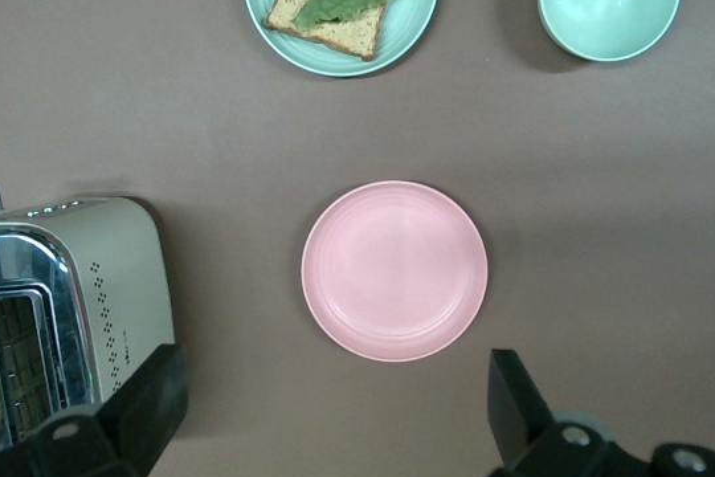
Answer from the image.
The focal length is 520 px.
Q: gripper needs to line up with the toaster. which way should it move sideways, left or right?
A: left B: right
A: A
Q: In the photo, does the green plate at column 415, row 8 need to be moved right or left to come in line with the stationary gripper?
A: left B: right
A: A
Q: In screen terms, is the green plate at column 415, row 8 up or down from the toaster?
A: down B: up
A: B
